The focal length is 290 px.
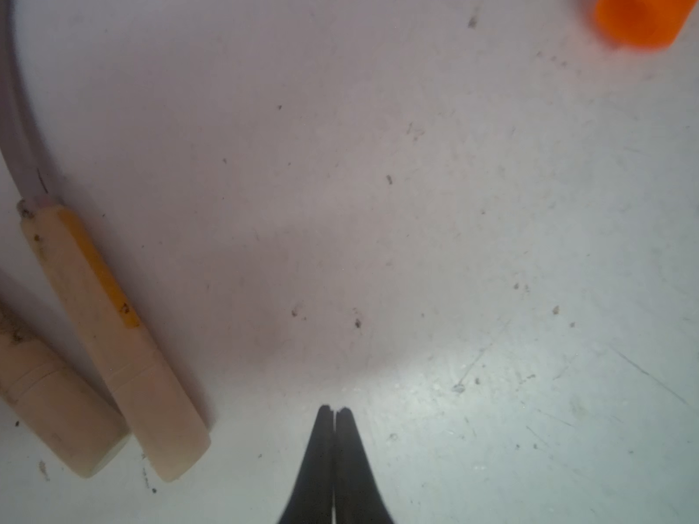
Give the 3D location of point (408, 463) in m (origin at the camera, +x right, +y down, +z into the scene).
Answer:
(0.028, 0.090, 0.143)

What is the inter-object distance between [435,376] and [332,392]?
4.9cm

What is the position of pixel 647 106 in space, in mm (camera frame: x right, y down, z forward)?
(130, -64, 136)

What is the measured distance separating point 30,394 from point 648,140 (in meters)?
0.291

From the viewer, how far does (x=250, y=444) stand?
14.3 centimetres

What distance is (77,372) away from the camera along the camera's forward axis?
142 mm

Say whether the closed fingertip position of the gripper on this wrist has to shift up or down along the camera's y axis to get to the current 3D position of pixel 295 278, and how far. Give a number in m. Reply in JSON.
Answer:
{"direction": "up", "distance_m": 0.042}

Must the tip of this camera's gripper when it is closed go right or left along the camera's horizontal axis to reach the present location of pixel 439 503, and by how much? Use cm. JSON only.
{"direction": "right", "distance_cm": 4.8}

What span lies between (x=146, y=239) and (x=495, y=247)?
6.58 inches

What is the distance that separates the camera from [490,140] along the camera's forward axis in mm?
137

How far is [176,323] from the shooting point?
0.141 m

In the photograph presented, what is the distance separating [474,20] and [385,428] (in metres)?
0.181

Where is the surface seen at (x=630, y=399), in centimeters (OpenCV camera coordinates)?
(12.6, 5.8, 14.1)

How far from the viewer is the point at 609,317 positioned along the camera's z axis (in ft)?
0.457

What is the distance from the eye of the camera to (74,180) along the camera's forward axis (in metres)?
0.138

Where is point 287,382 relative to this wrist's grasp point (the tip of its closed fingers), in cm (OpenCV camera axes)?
(-2.4, 0.6, 4.6)

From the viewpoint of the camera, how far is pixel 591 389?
141 mm

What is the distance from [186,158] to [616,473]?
0.798 ft

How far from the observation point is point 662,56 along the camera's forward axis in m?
0.135

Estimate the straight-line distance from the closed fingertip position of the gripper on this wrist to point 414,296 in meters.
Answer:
0.066

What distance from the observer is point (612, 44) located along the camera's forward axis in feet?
0.443

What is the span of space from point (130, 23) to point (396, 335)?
7.58 inches
